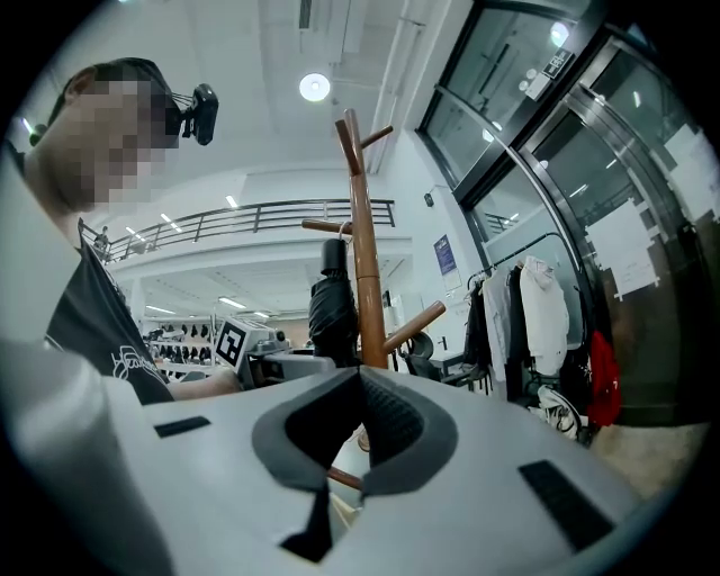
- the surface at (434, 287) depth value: 2.15 m
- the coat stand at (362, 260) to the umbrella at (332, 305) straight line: 0.07 m
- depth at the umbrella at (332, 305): 0.21 m
